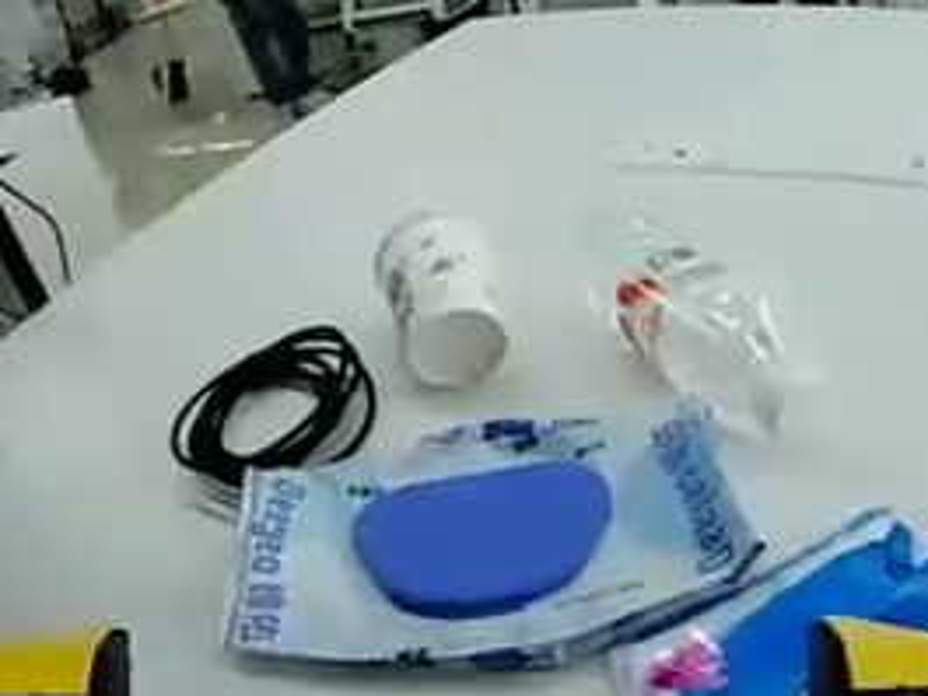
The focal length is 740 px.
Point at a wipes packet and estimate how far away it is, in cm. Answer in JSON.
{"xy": [677, 543], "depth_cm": 26.5}
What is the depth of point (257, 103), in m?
4.139
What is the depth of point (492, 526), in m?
0.294
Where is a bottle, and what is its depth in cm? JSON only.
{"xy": [695, 320], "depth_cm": 32.7}
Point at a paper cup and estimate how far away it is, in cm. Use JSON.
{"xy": [435, 264], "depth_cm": 38.6}
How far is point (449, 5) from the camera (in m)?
2.906
